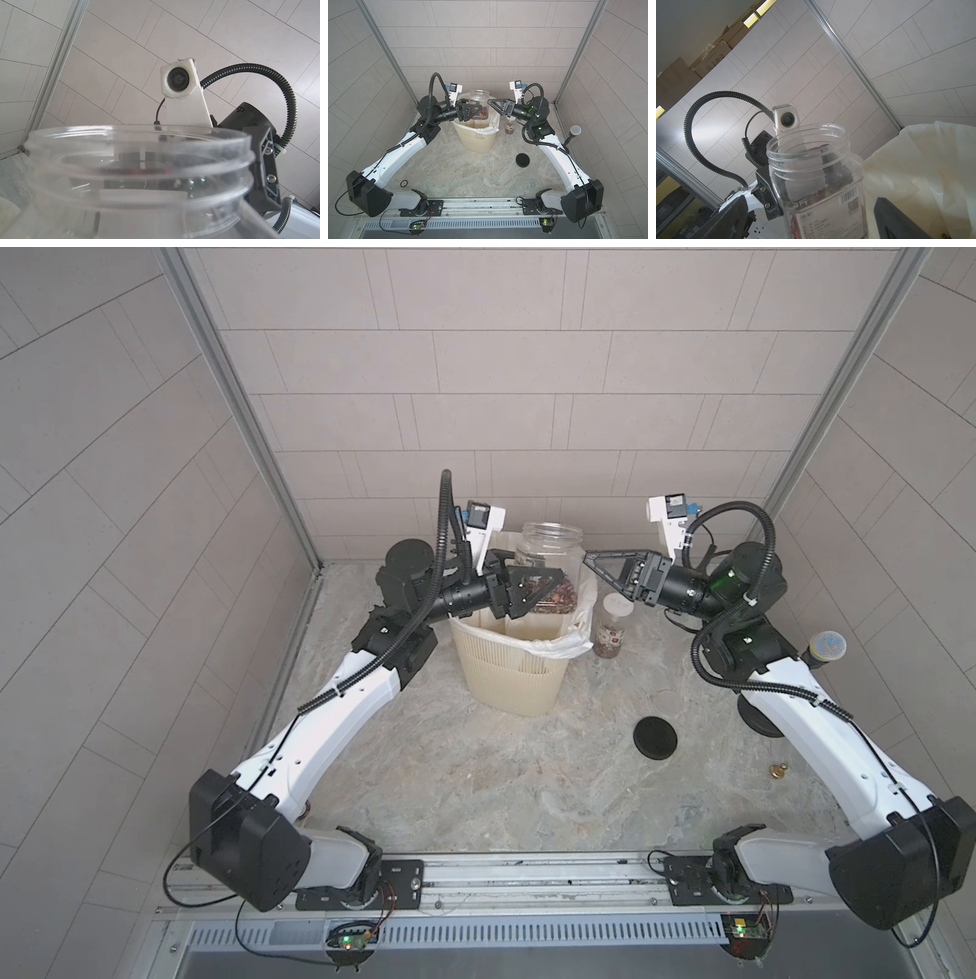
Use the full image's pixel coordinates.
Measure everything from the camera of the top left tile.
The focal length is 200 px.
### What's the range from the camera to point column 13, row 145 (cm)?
68.4cm

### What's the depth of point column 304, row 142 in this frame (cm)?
65.2cm

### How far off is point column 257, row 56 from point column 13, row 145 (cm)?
87.2cm

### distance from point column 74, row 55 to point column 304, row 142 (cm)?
79.2cm

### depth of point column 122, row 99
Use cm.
69.8cm

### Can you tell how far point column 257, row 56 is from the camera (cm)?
63.0cm

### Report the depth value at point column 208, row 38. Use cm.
63.8cm

